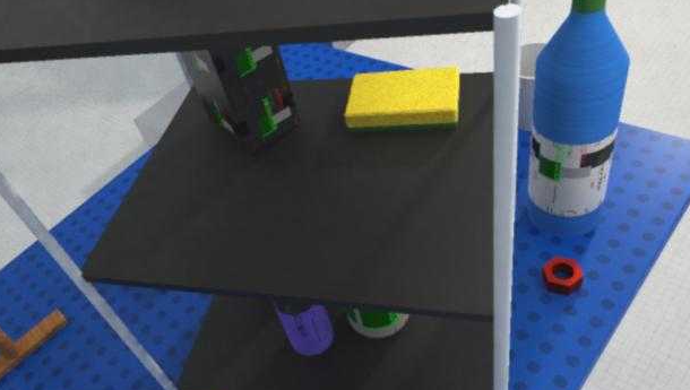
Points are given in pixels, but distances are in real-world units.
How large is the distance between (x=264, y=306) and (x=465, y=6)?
566mm

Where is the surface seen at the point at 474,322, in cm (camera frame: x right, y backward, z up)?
(14.9, -69.5, -14.8)

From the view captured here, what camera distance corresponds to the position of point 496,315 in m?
0.420

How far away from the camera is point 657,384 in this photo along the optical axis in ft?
4.759

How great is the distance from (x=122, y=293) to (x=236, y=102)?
1.373 feet

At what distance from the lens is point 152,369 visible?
0.644m

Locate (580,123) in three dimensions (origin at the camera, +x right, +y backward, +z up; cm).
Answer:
(24.4, -64.0, 7.4)

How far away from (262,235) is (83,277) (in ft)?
0.574

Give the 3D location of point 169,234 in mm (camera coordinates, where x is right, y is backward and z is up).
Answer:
(-166, -543, -38)

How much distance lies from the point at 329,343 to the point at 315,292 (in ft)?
0.819

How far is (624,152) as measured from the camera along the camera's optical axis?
2.800 feet

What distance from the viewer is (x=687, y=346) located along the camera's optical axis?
150.5 cm

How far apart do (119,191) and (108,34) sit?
729mm

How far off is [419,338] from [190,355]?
0.935ft

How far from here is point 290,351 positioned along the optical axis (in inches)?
27.88

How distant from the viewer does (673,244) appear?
67.43 inches

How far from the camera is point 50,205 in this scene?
2.338 metres

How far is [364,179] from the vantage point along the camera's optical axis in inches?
21.59
